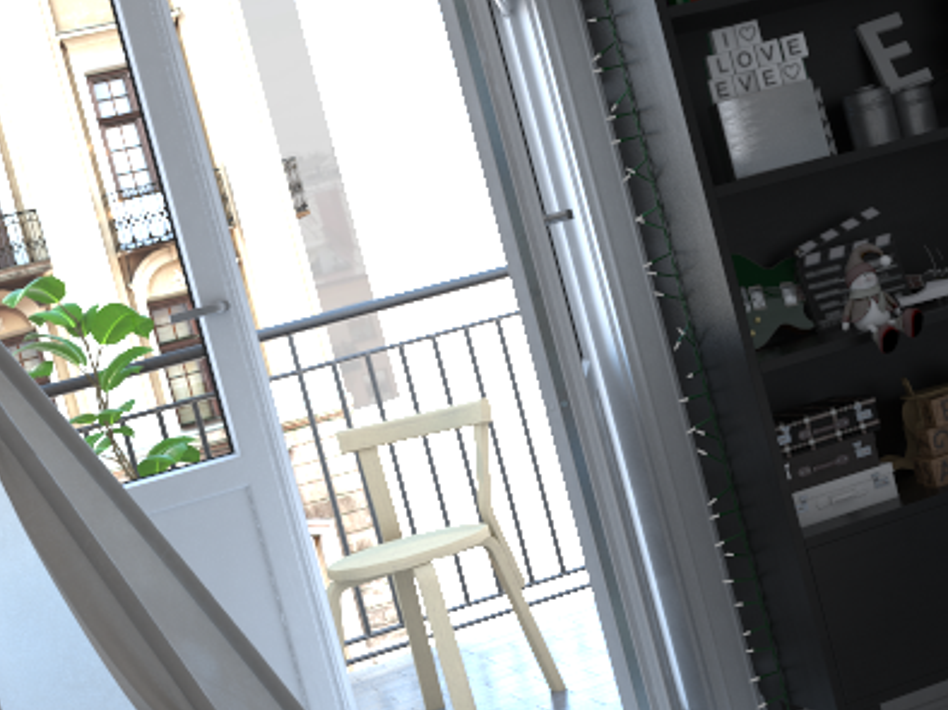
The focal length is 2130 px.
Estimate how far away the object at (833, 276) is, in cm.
390.1
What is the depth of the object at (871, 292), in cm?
362.2
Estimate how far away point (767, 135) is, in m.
3.627
